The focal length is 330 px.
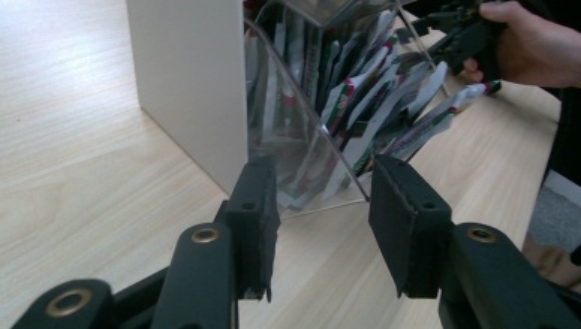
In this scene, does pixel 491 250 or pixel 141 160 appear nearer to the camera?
pixel 491 250

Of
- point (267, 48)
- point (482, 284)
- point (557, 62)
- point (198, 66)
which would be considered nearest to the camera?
point (482, 284)

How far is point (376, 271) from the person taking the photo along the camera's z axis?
0.700 feet

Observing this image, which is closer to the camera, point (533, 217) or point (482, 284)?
point (482, 284)

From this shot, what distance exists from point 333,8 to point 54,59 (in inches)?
10.08

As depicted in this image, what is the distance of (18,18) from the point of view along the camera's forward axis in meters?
0.283

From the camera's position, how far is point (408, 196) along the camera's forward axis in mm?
79

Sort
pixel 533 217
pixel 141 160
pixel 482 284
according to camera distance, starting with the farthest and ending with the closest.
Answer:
pixel 533 217
pixel 141 160
pixel 482 284

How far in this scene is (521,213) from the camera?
0.940ft

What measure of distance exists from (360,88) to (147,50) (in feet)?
0.454

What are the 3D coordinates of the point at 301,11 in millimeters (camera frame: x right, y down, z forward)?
(4, -60, 126)

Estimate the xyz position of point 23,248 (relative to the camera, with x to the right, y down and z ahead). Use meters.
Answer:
(-0.139, 0.044, 0.169)

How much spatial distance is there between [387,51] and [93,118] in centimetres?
20.6

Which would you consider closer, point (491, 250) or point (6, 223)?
point (491, 250)

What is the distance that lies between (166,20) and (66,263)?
0.456 feet

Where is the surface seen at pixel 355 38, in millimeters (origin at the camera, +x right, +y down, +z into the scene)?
(34, -65, 167)

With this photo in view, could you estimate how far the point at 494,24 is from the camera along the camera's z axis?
13.61 inches

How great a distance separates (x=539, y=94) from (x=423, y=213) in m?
0.528

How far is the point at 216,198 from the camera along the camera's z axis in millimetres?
218

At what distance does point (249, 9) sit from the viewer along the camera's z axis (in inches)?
5.56

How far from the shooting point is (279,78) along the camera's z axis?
0.146 metres

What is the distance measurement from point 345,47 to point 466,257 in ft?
0.433

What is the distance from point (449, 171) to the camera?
299 millimetres
